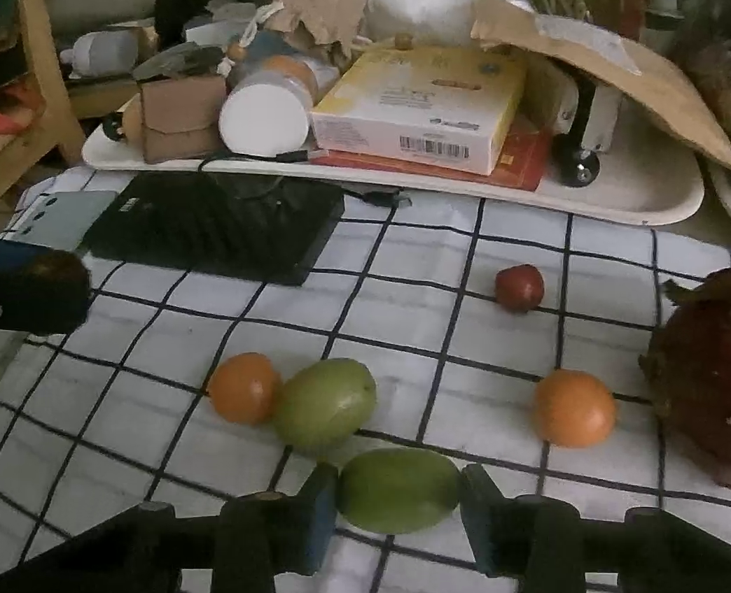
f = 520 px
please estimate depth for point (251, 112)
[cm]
28.3 centimeters.
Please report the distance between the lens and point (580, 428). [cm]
16.4 centimeters.
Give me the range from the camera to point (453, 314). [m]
0.224 meters.
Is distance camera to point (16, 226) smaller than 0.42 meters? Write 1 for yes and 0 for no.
1
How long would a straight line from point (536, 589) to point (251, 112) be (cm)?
28.0 centimeters.
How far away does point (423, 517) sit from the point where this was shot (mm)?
128 millimeters.
